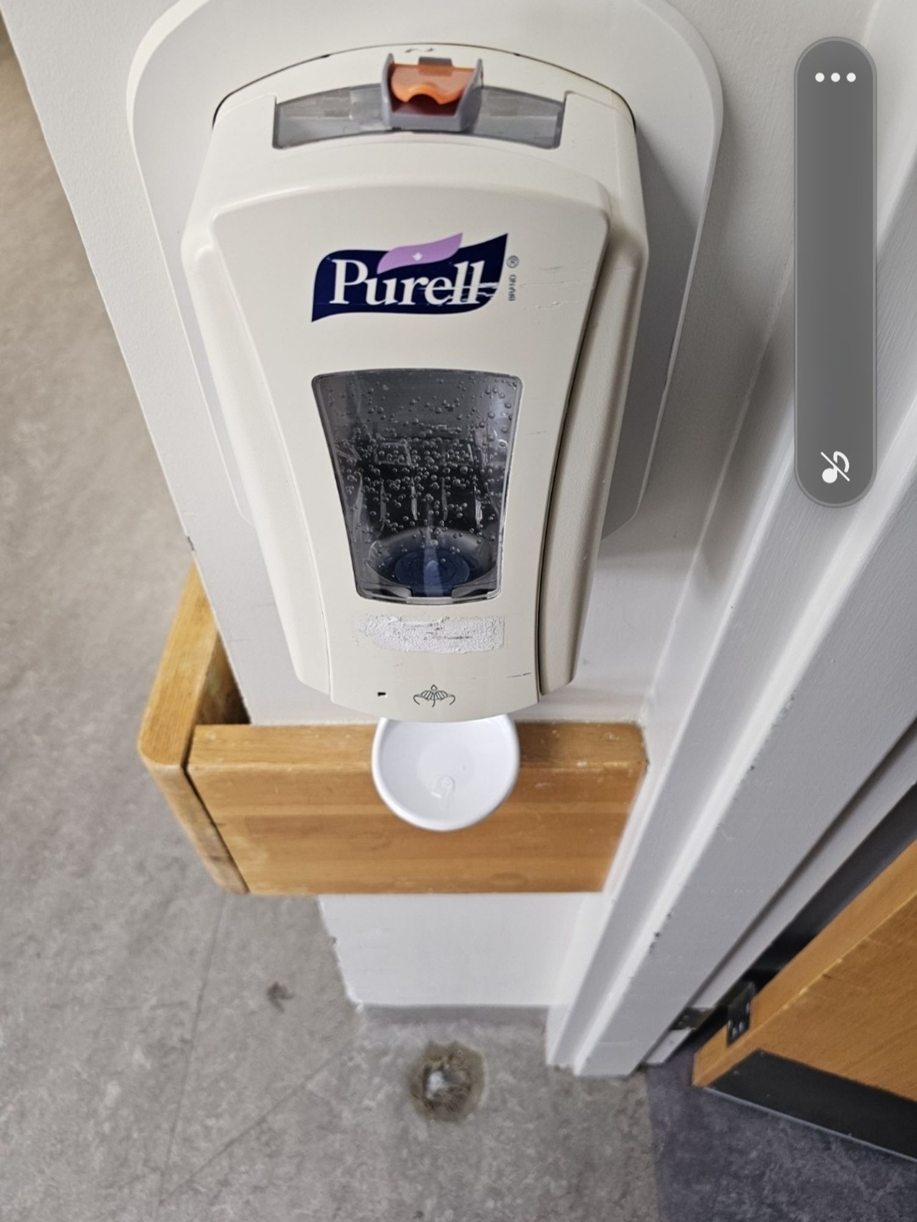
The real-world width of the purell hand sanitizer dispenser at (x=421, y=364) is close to 13.3 centimeters.
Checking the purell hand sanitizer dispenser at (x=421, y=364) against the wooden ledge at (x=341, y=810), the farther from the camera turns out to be the wooden ledge.
